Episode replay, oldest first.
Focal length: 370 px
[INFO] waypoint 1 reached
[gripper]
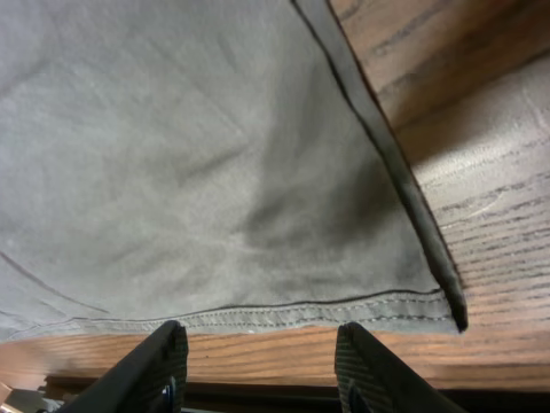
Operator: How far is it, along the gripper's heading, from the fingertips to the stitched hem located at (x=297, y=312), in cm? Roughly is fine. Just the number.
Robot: 5
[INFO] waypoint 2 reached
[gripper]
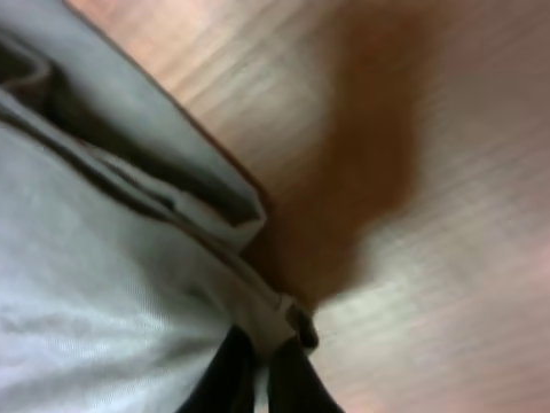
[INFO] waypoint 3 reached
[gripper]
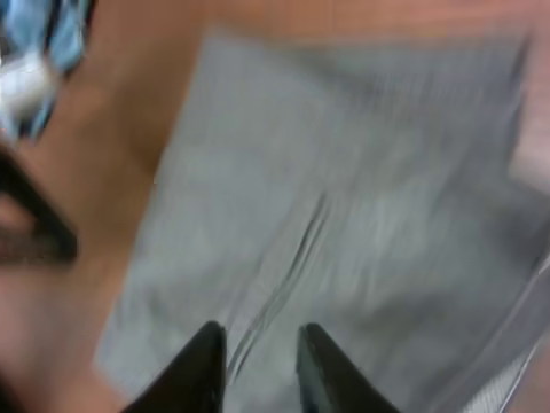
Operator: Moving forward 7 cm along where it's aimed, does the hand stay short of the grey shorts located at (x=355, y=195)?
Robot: yes
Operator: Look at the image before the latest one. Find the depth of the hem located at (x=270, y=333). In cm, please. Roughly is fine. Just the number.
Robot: 9
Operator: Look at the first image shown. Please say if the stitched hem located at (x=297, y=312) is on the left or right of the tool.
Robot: right
